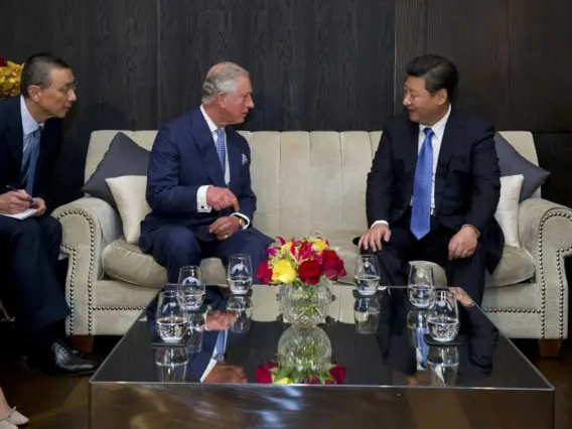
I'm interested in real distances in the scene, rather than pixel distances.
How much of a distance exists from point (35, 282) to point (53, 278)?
8cm

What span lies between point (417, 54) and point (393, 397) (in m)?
2.77

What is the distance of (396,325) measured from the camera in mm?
2745

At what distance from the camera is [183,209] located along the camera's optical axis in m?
3.80

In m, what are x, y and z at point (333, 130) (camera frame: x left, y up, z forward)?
(-0.25, 0.44, 4.67)

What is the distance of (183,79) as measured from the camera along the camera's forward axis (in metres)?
4.63

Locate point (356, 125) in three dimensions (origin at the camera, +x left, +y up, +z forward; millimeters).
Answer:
(-370, 465, 4666)

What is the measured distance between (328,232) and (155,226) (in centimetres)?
83

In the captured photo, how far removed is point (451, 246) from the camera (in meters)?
3.61

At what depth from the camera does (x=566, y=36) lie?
4571 mm

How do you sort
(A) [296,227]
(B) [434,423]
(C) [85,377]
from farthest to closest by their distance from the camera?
(A) [296,227]
(C) [85,377]
(B) [434,423]

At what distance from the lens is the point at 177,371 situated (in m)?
2.27

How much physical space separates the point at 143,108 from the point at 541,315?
2246 mm

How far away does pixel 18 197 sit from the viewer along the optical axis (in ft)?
11.8

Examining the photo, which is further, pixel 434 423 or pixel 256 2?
pixel 256 2

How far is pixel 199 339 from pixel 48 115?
1660 mm

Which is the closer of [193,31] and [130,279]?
[130,279]

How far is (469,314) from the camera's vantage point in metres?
2.82

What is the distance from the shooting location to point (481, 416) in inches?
84.5

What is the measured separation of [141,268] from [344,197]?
42.0 inches

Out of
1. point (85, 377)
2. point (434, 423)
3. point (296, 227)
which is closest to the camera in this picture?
point (434, 423)

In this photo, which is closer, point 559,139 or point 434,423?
point 434,423

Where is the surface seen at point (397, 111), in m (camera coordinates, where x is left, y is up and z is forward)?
(-0.58, 0.54, 4.65)
